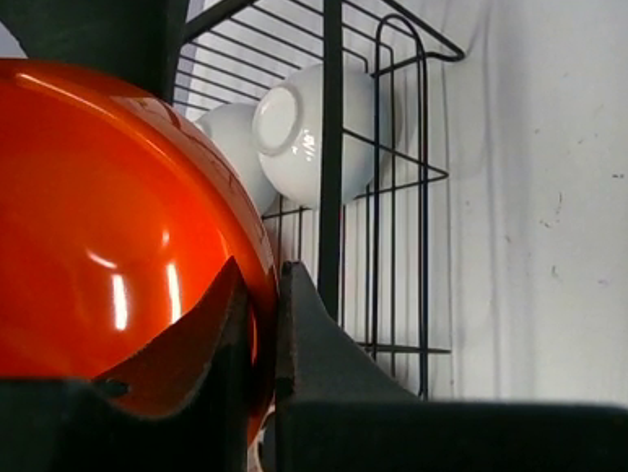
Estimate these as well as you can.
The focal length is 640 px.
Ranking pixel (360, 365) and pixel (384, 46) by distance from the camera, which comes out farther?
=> Pixel (384, 46) is further away.
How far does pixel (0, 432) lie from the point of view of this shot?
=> 3.3 centimetres.
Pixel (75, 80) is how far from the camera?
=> Estimated at 12.0 centimetres.
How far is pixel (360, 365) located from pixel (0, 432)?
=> Around 5.9 centimetres.
